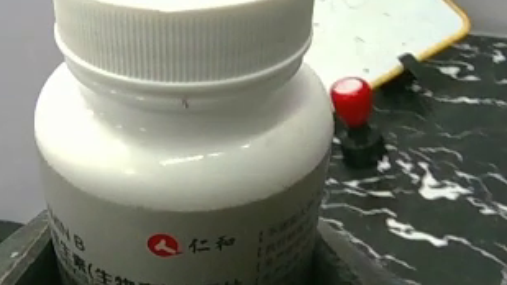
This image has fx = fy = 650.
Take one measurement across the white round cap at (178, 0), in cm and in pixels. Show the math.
Actual span: about 3.6 cm
Opposite edges: (54, 0), (314, 0)
Span in the image = 314 - 54 = 260 px
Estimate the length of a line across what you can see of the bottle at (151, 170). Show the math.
Actual span: about 4.4 cm
Opposite edges: (41, 170), (325, 170)
Span in the image = 325 - 41 = 284 px
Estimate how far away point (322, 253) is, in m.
0.120
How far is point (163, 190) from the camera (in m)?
0.090
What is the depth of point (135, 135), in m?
0.091
